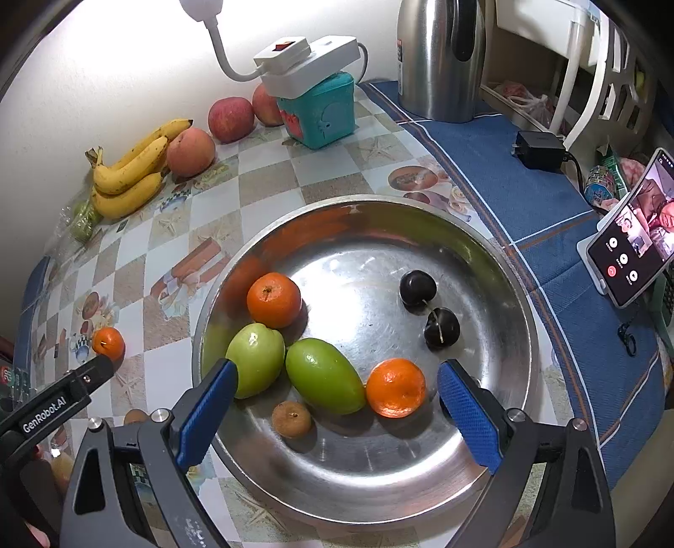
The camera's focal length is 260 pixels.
Of the two, the teal box at pixel (322, 112) and the steel bowl at pixel (449, 474), the farther is the teal box.
Looking through the camera, the lighter green fruit at pixel (255, 361) is about 15.3 centimeters away.
The surface at (469, 301) has a depth from the camera of 17.9 centimeters.
From where the picture was taken, the surface at (261, 122) is about 32.7 centimeters away.
